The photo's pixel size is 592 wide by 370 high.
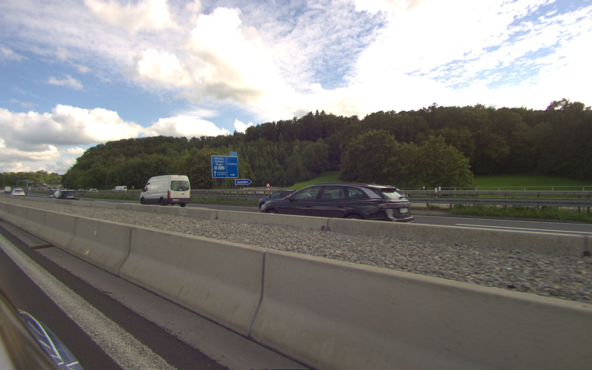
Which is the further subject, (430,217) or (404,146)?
(404,146)

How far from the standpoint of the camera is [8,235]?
1057 centimetres

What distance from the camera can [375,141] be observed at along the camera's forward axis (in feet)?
143

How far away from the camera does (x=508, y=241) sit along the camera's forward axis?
388cm

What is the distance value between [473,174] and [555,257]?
39.7 m

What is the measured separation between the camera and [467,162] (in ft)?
119

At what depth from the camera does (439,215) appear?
22.0 ft

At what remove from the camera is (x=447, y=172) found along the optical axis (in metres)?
36.6

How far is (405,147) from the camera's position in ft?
134

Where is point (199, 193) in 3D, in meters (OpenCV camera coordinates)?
(-6.95, 0.68, 23.12)

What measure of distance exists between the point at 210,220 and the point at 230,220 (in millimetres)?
514

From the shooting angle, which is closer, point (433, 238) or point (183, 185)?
point (433, 238)

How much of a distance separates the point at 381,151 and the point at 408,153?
11.3 feet

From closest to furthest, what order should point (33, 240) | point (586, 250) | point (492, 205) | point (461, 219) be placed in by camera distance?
point (586, 250)
point (492, 205)
point (461, 219)
point (33, 240)

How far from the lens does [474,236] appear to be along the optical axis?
161 inches

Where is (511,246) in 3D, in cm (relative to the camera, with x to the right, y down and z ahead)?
(275, 77, 385)

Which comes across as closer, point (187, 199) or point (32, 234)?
point (32, 234)

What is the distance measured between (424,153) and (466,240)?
121 ft

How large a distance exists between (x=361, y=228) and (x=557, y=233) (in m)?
2.50

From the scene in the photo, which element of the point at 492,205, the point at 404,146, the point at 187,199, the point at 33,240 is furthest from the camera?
the point at 404,146

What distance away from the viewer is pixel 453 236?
4.31 metres

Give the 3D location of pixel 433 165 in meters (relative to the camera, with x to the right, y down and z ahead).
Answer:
(17.61, -2.18, 38.00)

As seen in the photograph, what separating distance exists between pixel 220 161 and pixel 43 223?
49629mm
